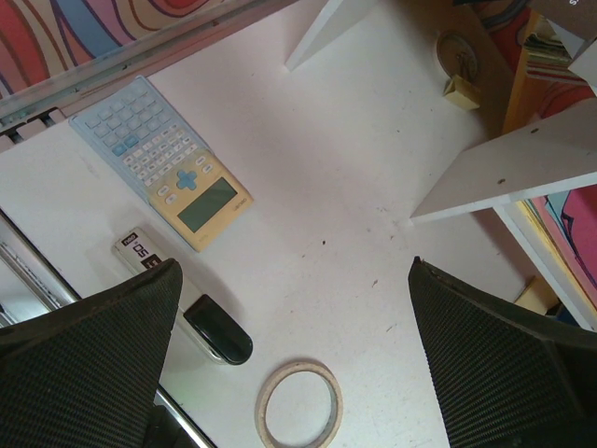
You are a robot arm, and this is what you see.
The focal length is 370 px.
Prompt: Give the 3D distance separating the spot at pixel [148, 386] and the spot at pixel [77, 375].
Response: roughly 4.1cm

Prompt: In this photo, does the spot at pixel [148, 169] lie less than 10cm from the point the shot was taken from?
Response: no

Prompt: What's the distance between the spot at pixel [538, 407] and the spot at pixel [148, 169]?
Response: roughly 33.3cm

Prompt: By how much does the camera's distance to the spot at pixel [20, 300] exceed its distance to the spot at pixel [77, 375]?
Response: roughly 21.2cm

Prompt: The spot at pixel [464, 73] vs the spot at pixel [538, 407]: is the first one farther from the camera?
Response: yes

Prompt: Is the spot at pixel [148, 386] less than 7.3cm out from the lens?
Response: no

